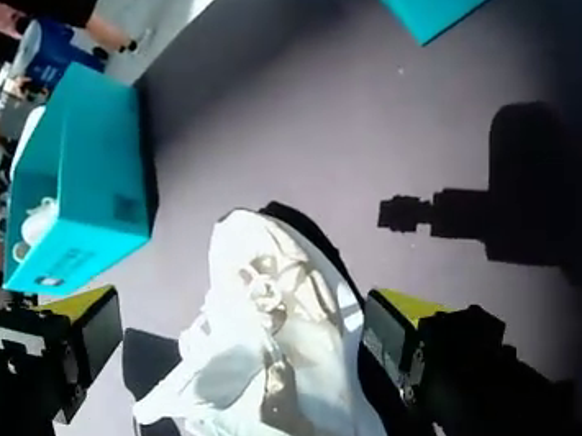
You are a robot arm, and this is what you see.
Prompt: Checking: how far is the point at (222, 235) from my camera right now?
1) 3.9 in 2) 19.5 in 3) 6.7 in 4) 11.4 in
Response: 4

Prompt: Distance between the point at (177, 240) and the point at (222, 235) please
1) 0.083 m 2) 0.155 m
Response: 2

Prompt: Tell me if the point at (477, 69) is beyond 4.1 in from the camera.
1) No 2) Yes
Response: 2

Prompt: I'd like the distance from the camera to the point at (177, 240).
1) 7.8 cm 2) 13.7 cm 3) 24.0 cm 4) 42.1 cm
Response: 4

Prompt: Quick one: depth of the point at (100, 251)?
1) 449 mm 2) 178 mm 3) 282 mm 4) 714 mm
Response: 1

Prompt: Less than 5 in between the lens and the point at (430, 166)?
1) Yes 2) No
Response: 2

